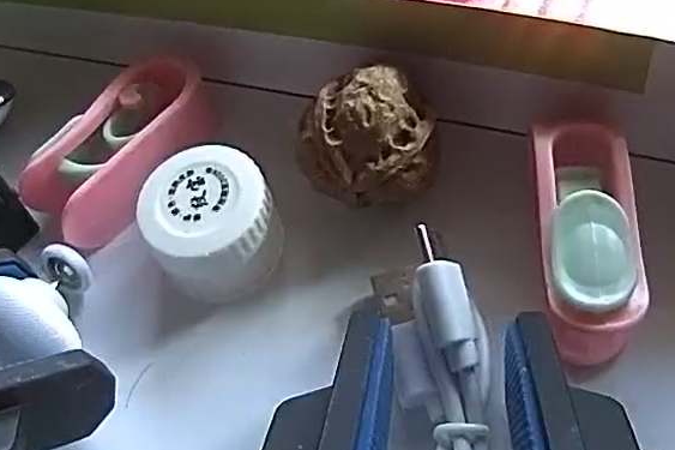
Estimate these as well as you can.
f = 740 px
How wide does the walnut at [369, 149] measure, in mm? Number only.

26

